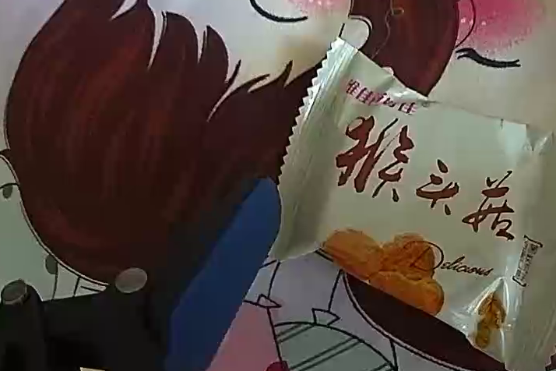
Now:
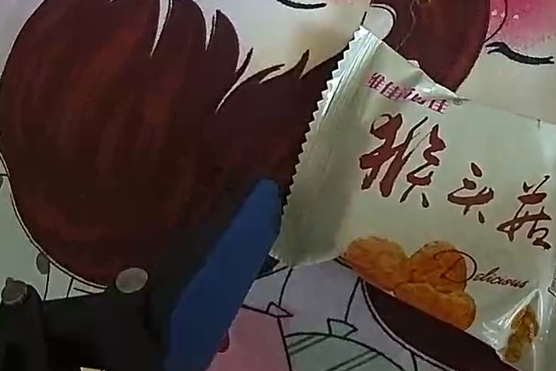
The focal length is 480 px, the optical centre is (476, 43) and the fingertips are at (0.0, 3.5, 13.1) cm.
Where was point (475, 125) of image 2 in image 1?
[442, 125]
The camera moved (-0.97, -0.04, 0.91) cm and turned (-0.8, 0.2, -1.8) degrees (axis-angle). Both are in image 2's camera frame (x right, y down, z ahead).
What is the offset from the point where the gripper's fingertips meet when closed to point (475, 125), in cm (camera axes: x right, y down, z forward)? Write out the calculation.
Same point in image 1: (442, 125)
Lens distortion: small
With the camera's turn undone = (442, 125) rotated by (0.8, -0.2, 1.8) degrees = (438, 117)
Disparity in x = 438 − 475 = -37 px
Pixels from centre = 438 − 476 = -38 px
Depth = (focal length × move right − pixels from centre × move ahead) ÷ disparity = (480 × (-0.97) − (-38) × 0.91) ÷ (-37) = (-465.6 − (-34.58)) ÷ (-37) = -431.02 ÷ (-37) = 11.6 cm
Right of the camera = (x − centre x) × depth ÷ focal length = (475 − 476) × 11.6 ÷ 480 = 0.0 cm
Down from the camera = (y − centre y) × depth ÷ focal length = (125 − 43) × 11.6 ÷ 480 = 2.0 cm
Offset = (right, down, depth) − fingertips = (0.0, 2.0, 11.6) − (0.0, 3.5, 13.1) = (0.0, -1.5, -1.5) cm
If I closed now, would that point be between the fingertips? no
